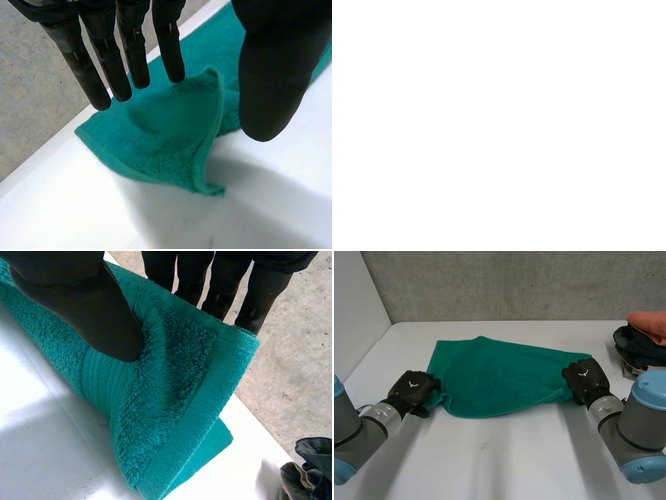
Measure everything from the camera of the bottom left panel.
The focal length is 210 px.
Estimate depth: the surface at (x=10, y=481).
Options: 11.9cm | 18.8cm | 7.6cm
11.9cm
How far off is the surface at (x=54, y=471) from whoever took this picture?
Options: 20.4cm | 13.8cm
13.8cm
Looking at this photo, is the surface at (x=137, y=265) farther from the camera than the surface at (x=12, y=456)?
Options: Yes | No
Yes
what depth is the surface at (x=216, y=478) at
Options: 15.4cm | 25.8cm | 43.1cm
25.8cm
